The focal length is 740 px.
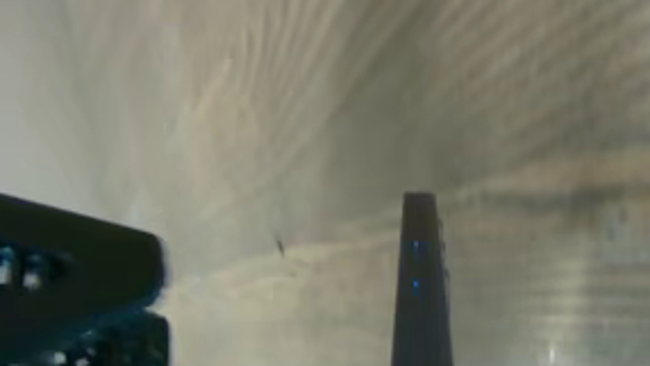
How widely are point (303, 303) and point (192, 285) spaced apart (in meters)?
0.237

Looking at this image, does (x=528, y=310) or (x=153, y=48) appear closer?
(x=528, y=310)

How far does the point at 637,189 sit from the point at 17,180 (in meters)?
0.793

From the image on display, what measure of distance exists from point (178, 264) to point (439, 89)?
0.443m

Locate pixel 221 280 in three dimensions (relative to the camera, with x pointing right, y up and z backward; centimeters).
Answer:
(-7.3, -7.2, -55.6)

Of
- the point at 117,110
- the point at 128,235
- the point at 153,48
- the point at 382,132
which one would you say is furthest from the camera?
the point at 117,110

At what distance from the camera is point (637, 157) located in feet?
0.626

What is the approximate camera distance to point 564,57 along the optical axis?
209 millimetres

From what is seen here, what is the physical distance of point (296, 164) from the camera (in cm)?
39.7

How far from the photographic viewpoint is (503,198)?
246 millimetres

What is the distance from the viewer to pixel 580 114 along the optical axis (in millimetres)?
207

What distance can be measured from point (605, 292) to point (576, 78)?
0.064m

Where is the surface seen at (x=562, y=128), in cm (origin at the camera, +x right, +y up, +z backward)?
(7.2, 1.7, -21.4)

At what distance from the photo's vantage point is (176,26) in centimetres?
53.8

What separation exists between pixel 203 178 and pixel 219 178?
35 millimetres

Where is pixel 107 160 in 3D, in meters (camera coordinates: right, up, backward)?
(-0.228, 0.024, -0.845)

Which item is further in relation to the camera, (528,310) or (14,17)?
(14,17)

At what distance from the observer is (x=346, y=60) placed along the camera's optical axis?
0.328m

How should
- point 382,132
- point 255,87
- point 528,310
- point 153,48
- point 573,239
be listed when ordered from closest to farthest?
point 573,239, point 528,310, point 382,132, point 255,87, point 153,48

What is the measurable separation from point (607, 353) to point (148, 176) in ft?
1.771

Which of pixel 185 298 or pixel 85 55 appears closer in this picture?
pixel 185 298

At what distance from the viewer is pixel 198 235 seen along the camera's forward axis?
23.16 inches

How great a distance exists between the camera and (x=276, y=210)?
1.429 feet
